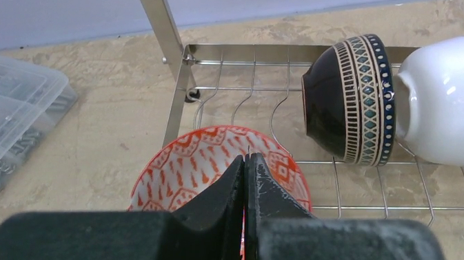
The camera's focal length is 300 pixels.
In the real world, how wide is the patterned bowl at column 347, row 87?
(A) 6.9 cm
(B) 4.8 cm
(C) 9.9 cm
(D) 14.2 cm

A

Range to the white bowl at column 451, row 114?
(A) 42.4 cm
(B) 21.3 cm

B

